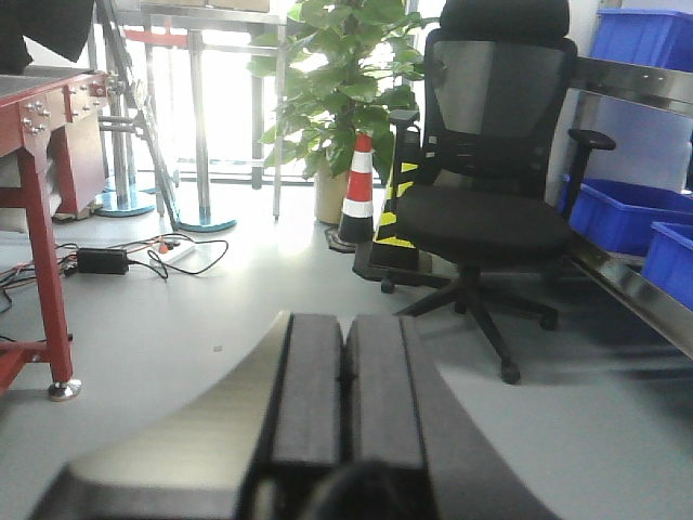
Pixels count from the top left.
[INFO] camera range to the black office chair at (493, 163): 179 cm.
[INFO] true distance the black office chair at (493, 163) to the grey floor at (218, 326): 105 cm.
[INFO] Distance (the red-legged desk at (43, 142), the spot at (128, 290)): 82 cm.
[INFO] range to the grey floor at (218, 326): 171 cm.
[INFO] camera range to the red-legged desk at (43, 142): 119 cm.
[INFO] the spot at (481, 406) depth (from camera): 143 cm.
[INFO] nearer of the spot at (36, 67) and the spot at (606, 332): The spot at (36, 67).
